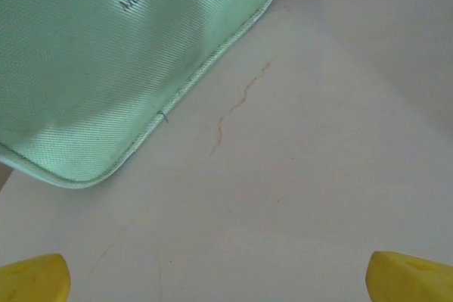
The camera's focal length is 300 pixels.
- What left/right and up/down correction puts the green pouch at (x=82, y=67) dead ahead of the jaws in mm?
= 78 left / 44 up
- How far must the end effector move forward until its tips are level with the green pouch at (x=82, y=67) in mm? Leave out the unit.
= 109
